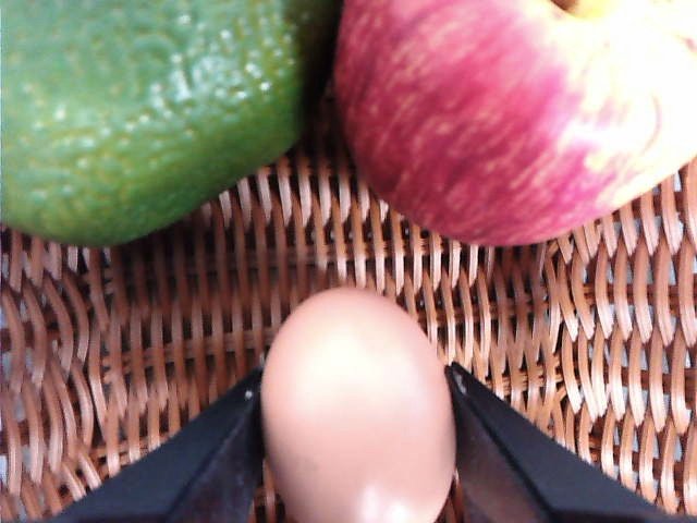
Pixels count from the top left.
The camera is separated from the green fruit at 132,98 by 7.8 centimetres.
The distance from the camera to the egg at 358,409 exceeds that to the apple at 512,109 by 2.4 centimetres.
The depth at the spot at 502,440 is 8.8 centimetres.
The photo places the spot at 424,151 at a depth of 7.8 centimetres.
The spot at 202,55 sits 8.1 centimetres from the camera.
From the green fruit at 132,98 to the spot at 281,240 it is 5.9 centimetres.
